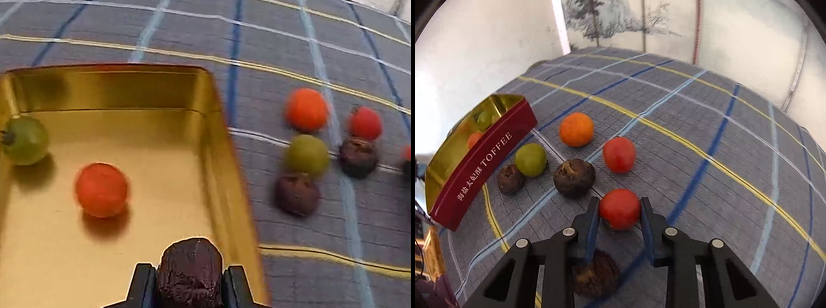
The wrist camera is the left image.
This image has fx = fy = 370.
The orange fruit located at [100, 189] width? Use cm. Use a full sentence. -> Side to side, the width of the orange fruit located at [100, 189] is about 3.6 cm.
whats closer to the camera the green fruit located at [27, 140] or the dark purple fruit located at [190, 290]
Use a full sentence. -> Of the green fruit located at [27, 140] and the dark purple fruit located at [190, 290], the one in front from the camera's view is the dark purple fruit.
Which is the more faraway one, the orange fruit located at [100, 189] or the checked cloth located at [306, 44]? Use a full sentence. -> When the orange fruit located at [100, 189] and the checked cloth located at [306, 44] are compared by camera distance, the farther is the checked cloth.
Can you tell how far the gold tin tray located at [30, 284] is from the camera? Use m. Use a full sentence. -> The gold tin tray located at [30, 284] lies at roughly 0.212 m from the camera.
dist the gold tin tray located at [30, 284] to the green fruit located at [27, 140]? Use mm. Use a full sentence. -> The green fruit located at [27, 140] lies at a distance from the gold tin tray located at [30, 284] of about 103 mm.
